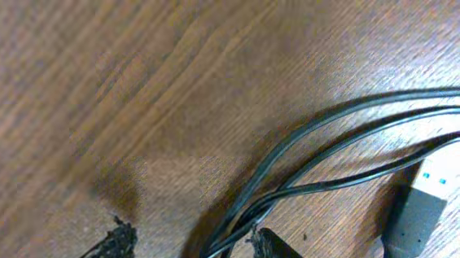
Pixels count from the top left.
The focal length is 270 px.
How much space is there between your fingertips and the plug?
0.094 metres
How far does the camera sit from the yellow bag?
No yellow bag in view
